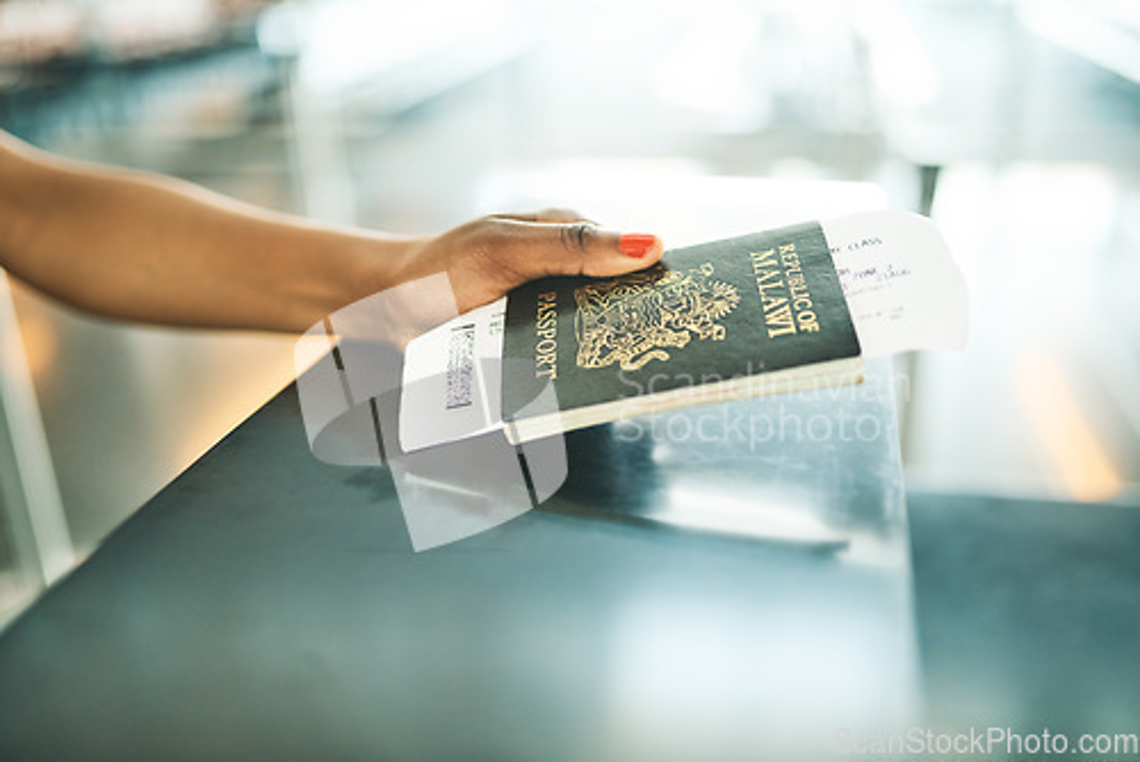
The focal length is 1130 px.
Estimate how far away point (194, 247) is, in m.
0.529
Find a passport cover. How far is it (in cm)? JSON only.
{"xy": [680, 334], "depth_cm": 38.5}
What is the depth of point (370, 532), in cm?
35.2
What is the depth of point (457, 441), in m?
0.394
